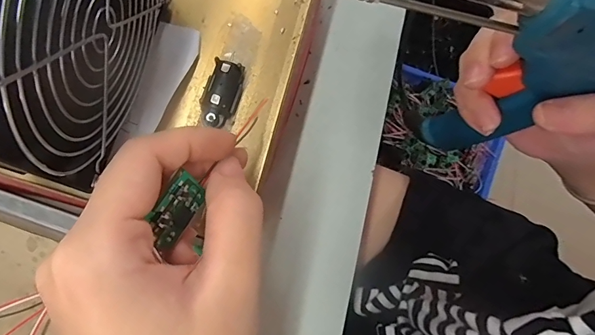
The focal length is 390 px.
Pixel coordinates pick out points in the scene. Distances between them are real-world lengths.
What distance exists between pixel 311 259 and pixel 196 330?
0.141m

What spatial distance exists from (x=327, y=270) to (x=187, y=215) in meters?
0.132

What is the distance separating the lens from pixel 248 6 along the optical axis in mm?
213

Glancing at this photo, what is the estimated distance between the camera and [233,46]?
20.7 cm

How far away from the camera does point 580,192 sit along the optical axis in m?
0.320

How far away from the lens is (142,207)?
0.122 m

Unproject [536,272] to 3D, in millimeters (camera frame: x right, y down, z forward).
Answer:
(221, 97, 422)

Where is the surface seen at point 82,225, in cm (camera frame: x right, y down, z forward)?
(-6.4, 1.7, 10.9)

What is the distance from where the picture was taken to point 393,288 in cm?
39.9

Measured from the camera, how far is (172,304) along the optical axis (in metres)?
0.118

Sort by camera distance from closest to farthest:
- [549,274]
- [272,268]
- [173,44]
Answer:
[173,44] → [272,268] → [549,274]

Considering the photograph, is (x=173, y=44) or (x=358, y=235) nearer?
(x=173, y=44)

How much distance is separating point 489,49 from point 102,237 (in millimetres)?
202

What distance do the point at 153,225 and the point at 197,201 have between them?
0.066 ft

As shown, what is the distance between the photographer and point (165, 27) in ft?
0.668

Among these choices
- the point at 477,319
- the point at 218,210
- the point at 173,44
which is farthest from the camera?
the point at 477,319

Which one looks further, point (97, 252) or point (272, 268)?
point (272, 268)

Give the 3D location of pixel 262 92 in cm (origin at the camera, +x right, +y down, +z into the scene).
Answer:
(-2.0, -4.1, 20.6)

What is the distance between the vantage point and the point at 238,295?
0.420 ft

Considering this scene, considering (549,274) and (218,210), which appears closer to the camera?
(218,210)

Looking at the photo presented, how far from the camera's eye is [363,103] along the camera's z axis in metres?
0.276
